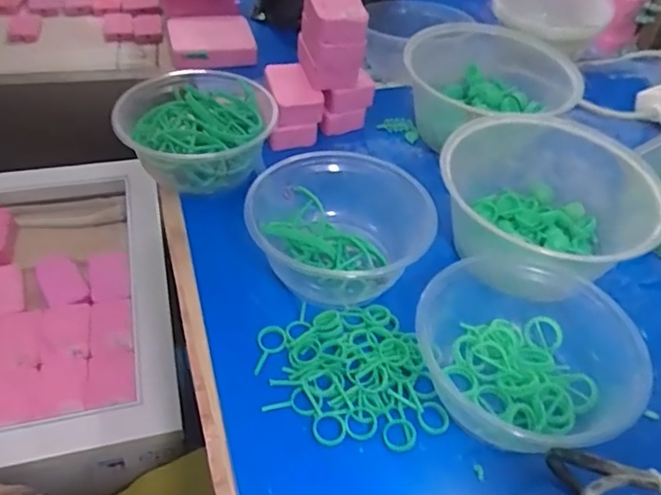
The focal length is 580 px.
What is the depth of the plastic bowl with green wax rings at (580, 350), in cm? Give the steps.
Edge pixels: (421, 355), (649, 355)
Physical span ~ 14.8 cm
Span in the image = 649 - 421 = 228 px
Depth = focal length * physical span / span in the image = 580 * 14.8 / 228 = 37.6 cm
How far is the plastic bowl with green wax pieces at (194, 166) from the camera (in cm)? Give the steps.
Edge pixels: (111, 122), (277, 122)
Physical span ~ 14.7 cm
Span in the image = 277 - 111 = 166 px
Depth = focal length * physical span / span in the image = 580 * 14.7 / 166 = 51.4 cm
